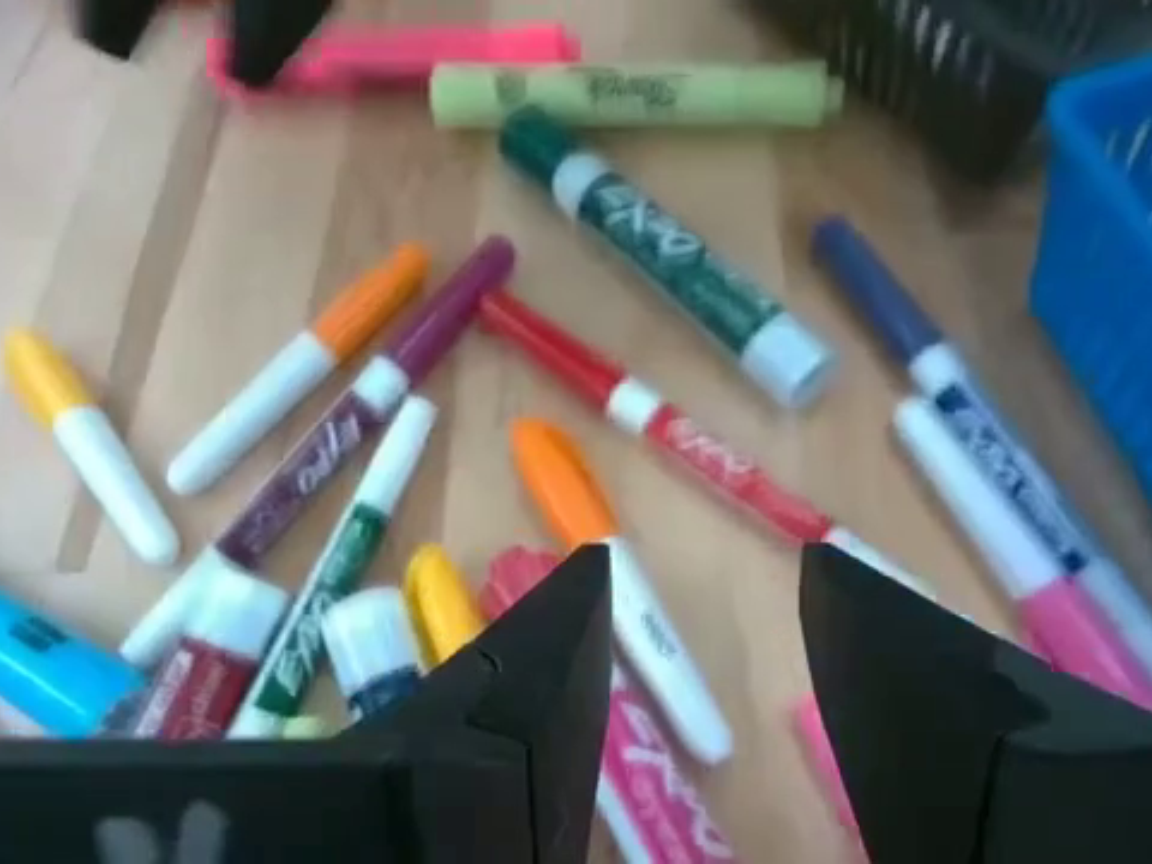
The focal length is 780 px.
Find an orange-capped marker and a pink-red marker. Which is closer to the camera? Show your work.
Orange-capped marker: at (375, 296), depth: about 20.9 cm
Pink-red marker: at (354, 58), depth: about 24.5 cm
Depths: 20.9 < 24.5
Closer: orange-capped marker
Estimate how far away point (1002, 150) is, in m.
0.20
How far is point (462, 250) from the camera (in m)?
0.22
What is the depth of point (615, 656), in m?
0.17
